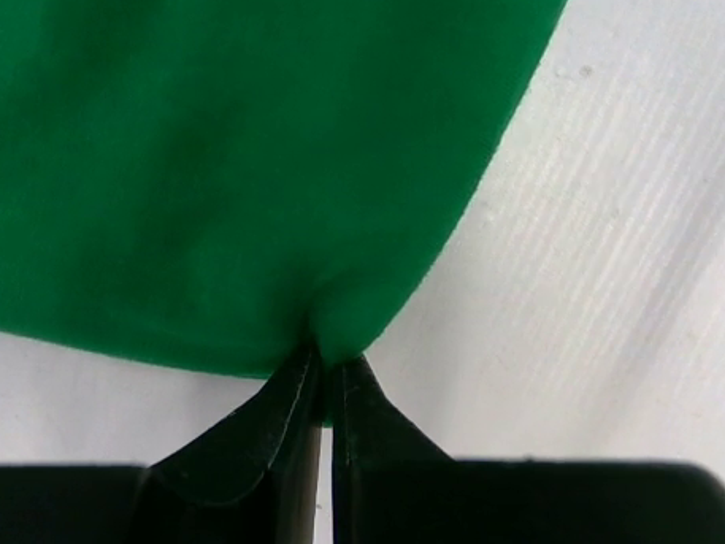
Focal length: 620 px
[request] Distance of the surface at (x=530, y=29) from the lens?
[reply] 5 inches
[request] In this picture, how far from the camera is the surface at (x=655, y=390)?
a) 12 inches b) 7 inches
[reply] b
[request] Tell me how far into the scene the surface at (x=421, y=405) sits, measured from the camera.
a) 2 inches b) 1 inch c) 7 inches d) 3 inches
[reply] c
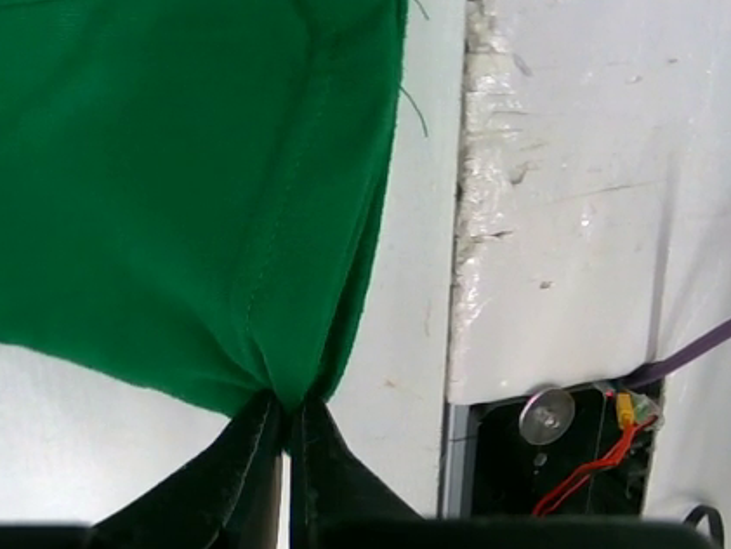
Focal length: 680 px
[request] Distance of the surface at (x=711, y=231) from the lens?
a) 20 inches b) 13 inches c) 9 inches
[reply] b
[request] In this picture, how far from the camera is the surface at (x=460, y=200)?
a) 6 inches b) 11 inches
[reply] b
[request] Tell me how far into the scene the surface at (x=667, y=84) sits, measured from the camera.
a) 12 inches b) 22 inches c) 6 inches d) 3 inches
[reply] a
